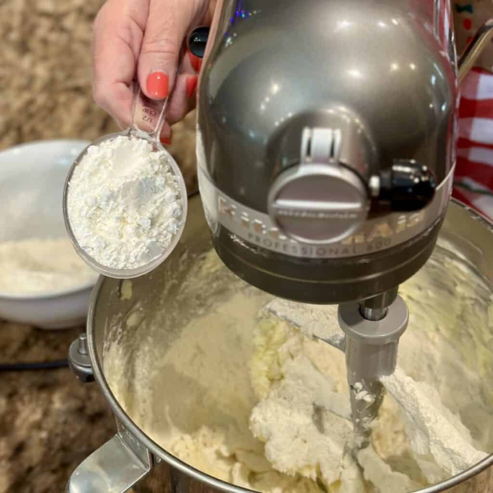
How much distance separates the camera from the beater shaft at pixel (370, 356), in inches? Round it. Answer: Approximately 23 in.
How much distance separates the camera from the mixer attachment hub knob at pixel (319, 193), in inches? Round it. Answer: Approximately 17 in.
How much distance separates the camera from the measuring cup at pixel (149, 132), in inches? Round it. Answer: Approximately 25 in.
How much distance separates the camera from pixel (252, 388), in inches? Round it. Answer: Approximately 31 in.
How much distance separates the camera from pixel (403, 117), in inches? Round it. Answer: Approximately 17 in.
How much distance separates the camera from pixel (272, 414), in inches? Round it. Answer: Approximately 29 in.
